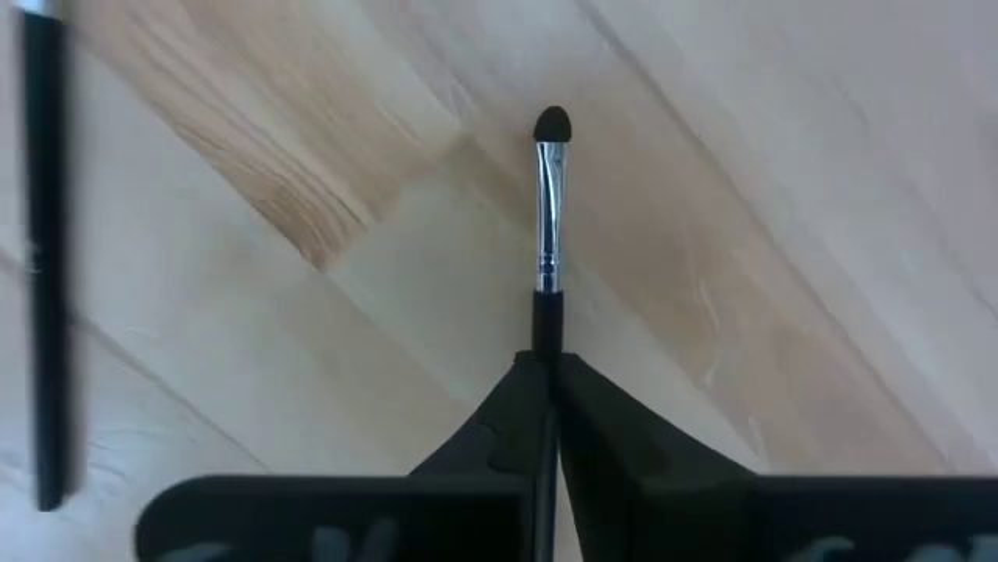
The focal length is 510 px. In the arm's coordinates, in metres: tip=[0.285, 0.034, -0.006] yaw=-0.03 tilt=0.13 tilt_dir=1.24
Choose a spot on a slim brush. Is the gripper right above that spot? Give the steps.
Slim brush: pixel (548, 203)
Spot straight below the gripper: (544, 359)
Gap right in the picture ≈ 0.000 m
Gap up in the picture ≈ 0.035 m
Picture right, in the arm's axes = (cos(yaw), sin(yaw)) = (cos(-0.03), sin(-0.03)) = (1.000, -0.030)
Picture up, in the arm's axes = (-sin(yaw), cos(yaw)) = (0.030, 1.000)
Move = gap right · picture right + gap up · picture up = 0.000 · (1.000, -0.030) + 0.035 · (0.030, 1.000) = (0.001, 0.035) m
New position = tip + move = (0.285, 0.034) + (0.001, 0.035) = (0.286, 0.069) m
Length of the move = √(0.001² + 0.035²) = 0.035 m
Lined up (within 0.02 m)? 0.035 ≥ 0.02, so no
